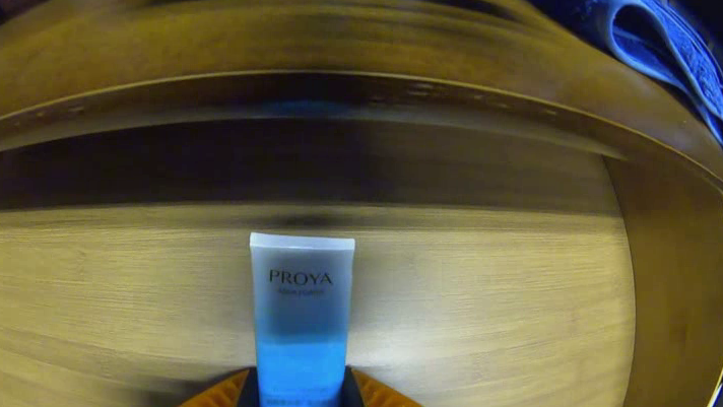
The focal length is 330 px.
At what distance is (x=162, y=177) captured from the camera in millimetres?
152

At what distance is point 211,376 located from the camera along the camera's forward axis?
12.6 cm

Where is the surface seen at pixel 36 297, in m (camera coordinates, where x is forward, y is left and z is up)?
(0.114, 0.186, -0.055)

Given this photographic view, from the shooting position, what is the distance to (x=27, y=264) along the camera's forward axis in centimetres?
11.9

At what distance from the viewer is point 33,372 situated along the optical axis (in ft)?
0.31

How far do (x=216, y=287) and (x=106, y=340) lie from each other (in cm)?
7.3

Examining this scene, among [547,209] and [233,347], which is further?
[547,209]

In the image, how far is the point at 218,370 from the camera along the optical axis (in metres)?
0.13

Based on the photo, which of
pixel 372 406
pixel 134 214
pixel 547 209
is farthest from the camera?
pixel 547 209

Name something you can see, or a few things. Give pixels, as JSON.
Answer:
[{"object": "blue towel", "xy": [601, 2]}]

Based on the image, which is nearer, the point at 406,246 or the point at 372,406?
the point at 372,406

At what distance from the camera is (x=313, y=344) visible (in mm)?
106

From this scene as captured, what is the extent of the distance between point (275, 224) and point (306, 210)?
0.055ft

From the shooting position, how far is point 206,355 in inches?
5.06

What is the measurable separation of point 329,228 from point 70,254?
14.6 cm

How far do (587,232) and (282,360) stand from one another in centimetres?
21.4

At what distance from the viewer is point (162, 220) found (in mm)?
145

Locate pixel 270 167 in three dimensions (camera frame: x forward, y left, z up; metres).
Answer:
(0.164, 0.045, 0.022)
